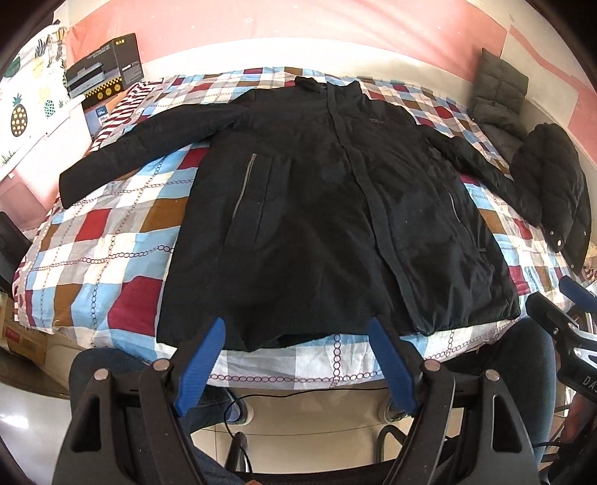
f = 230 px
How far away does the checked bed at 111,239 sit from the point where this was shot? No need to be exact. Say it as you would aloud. Ten inches.
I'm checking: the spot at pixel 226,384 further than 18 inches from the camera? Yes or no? No.
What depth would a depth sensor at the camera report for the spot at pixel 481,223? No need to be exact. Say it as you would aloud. Twelve inches.
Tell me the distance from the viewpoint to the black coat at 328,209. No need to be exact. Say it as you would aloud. Eleven inches.
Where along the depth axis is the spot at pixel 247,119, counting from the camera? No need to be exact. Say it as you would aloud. Sixteen inches.
